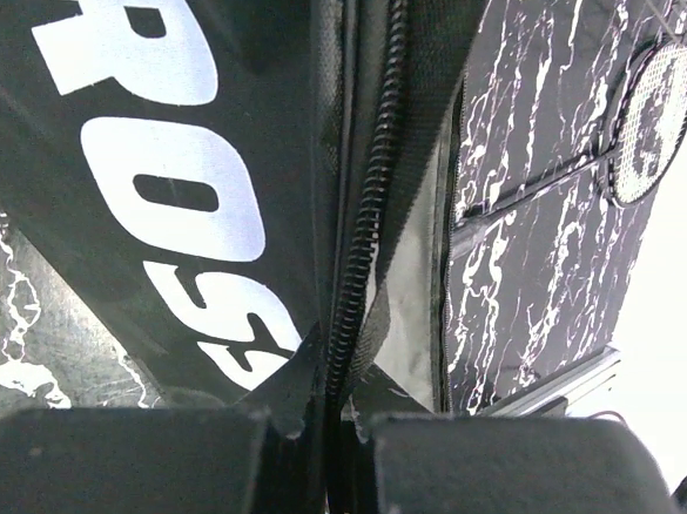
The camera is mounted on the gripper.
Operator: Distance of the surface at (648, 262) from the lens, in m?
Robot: It's 0.746 metres away.
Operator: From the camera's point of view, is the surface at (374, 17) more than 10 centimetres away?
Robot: No
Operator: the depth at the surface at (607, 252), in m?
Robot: 0.625 metres or so.
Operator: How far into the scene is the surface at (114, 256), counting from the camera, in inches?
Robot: Close to 8.0 inches.
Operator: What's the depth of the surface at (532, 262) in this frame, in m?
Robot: 0.495 metres.
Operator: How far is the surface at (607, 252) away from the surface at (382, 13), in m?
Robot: I'd say 0.659 metres.
